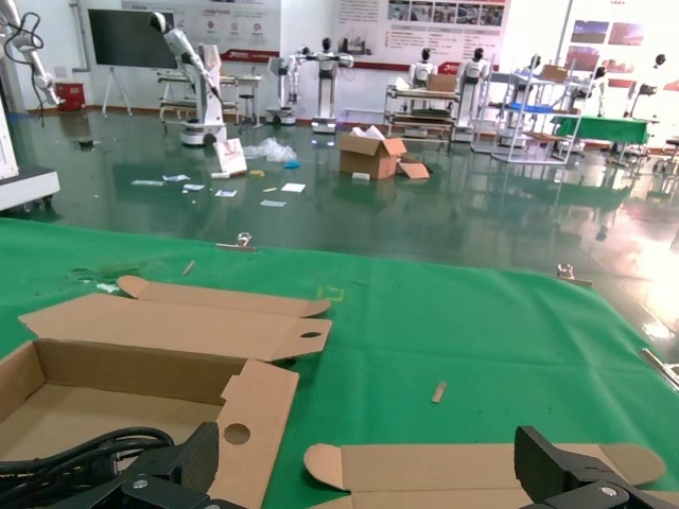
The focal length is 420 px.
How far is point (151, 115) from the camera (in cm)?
582.5
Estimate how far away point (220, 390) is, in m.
0.406
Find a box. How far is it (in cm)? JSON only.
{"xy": [368, 156], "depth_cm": 399.9}
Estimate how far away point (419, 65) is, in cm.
528.5
